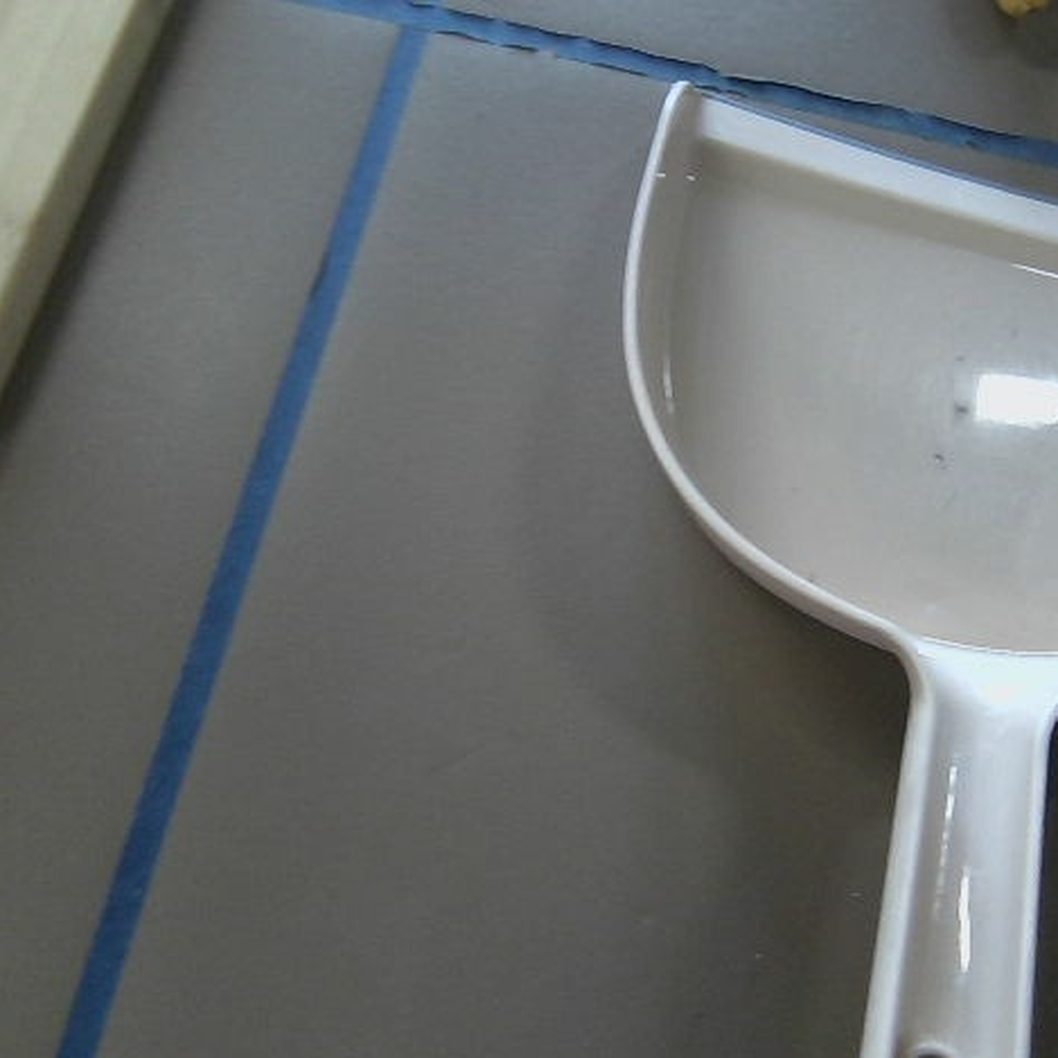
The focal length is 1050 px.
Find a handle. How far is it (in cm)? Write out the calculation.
Position in the image: (948, 1014)
Edge pixels: (887, 870), (1039, 890)
Size in the image = sqrt((1039 - 887)**2 + (890 - 870)**2) = 153 px
Actual size ~ 3.1 cm
Depth = focal length * actual size / size in the image = 1050 * 3.1 / 153 = 21.3 cm
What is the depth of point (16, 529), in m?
0.295
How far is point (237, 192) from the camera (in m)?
0.324
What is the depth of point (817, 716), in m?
0.294
